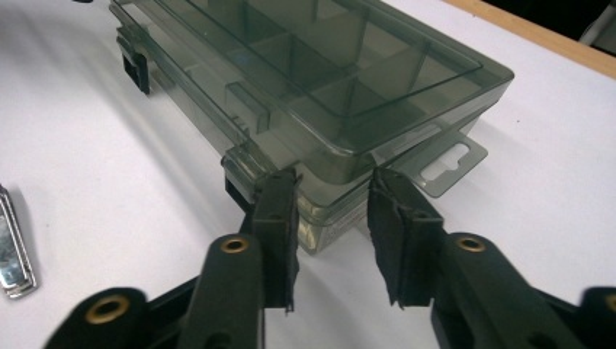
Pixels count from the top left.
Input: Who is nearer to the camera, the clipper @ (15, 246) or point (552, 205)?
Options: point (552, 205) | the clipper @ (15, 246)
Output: the clipper @ (15, 246)
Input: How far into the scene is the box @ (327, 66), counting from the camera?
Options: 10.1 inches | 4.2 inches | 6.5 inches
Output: 6.5 inches
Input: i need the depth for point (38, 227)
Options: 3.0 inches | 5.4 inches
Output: 5.4 inches
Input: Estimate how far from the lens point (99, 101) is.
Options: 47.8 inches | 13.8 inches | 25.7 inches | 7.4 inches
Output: 7.4 inches
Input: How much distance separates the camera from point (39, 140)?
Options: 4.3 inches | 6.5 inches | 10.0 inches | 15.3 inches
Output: 6.5 inches
